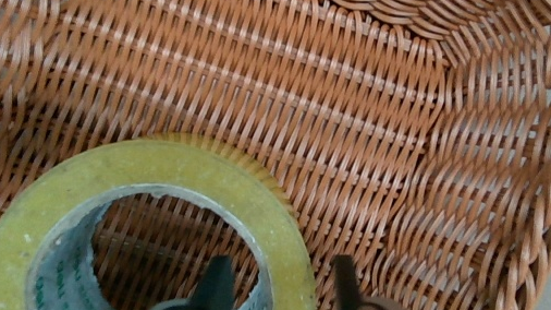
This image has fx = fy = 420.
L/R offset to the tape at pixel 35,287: left 82 millimetres
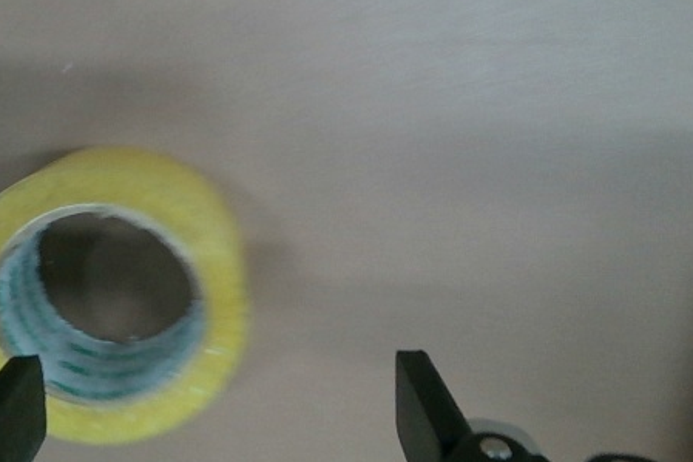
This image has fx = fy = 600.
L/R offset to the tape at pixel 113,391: left 46 millimetres
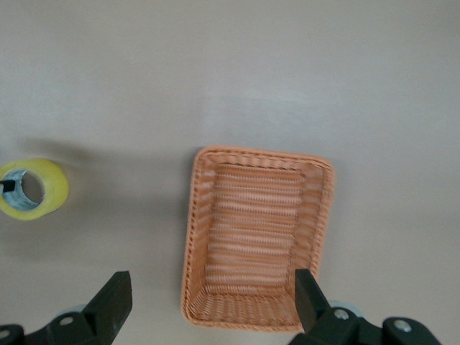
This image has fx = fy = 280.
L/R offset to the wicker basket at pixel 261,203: right 72 millimetres
